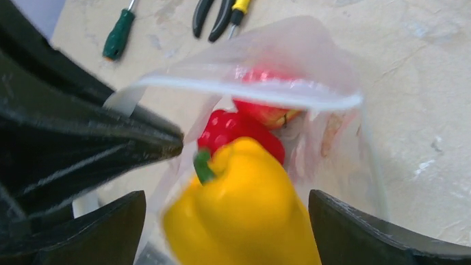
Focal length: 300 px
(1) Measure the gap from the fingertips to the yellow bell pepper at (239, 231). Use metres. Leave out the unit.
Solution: 0.019
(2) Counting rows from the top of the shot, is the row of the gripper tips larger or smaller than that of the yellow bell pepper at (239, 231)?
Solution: smaller
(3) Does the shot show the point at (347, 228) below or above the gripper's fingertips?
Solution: below
